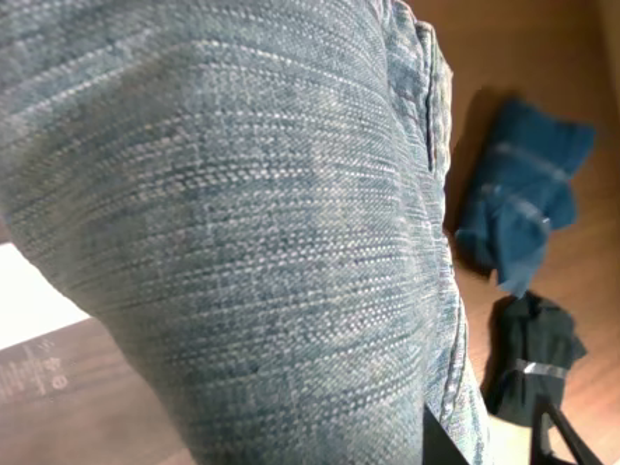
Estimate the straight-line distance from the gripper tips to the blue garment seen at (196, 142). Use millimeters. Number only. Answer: 62
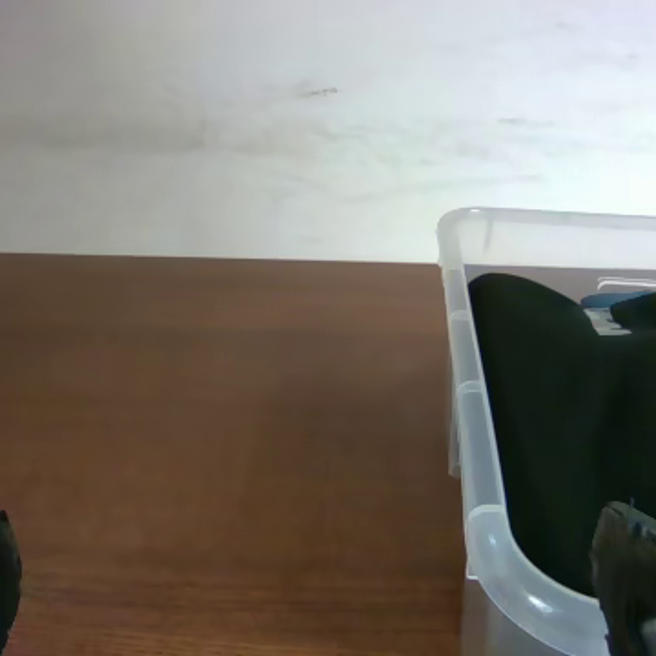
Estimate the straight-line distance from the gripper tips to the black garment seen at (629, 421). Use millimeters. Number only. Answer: 142
